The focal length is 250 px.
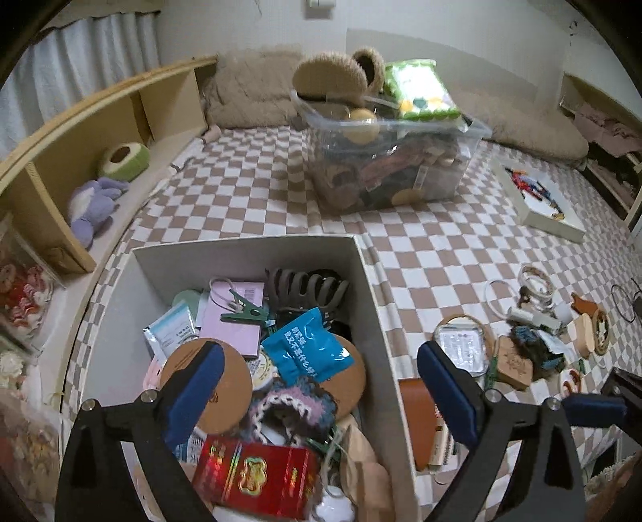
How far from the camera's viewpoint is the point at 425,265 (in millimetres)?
383

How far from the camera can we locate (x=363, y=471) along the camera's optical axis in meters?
0.144

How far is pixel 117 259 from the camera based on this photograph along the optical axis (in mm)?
356

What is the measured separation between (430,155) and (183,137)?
30.89 inches

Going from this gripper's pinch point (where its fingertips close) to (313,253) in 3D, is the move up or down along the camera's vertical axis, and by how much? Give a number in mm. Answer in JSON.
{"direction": "up", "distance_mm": 59}

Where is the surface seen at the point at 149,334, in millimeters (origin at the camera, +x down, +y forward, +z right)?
(67, 231, -195)

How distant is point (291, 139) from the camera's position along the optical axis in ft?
2.184

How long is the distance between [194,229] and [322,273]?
0.954ft

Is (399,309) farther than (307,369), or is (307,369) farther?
(399,309)

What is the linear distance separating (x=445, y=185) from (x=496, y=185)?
0.263m

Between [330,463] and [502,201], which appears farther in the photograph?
[502,201]

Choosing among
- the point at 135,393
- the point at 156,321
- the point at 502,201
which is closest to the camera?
the point at 135,393

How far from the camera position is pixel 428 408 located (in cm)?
22.1

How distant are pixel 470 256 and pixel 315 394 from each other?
373 millimetres

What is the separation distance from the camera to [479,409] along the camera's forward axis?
60 mm

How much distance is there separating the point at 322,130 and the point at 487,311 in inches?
14.77

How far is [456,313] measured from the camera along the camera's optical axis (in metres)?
0.323

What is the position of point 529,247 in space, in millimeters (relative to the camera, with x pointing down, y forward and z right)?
(-63, 402, 474)

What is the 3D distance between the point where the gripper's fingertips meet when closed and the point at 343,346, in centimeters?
10.7

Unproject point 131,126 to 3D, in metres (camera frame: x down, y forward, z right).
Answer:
(-0.548, 0.579, -0.686)

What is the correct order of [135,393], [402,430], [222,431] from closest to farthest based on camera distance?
[402,430]
[222,431]
[135,393]

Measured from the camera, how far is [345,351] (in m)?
0.219

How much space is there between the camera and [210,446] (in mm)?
142

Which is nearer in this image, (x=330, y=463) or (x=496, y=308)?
(x=330, y=463)

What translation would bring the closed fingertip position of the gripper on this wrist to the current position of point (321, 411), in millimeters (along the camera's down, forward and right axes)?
(69, 40, 2)

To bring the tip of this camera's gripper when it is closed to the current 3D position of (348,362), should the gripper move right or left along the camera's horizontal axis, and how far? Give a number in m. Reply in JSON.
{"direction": "right", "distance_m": 0.027}

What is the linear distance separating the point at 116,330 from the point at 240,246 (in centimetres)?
16.7
